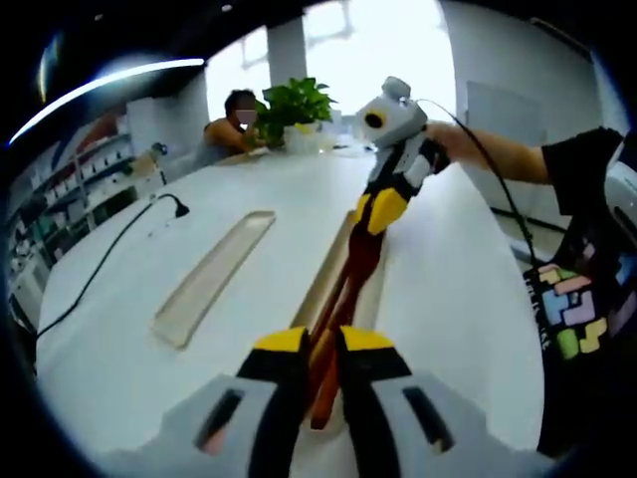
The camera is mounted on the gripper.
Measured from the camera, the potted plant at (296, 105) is 29.5 inches away.
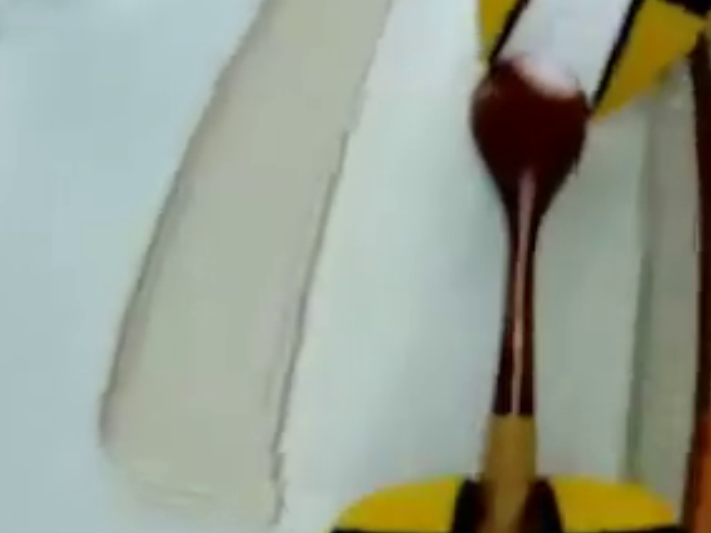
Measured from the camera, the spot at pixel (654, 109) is 6.3 inches away.
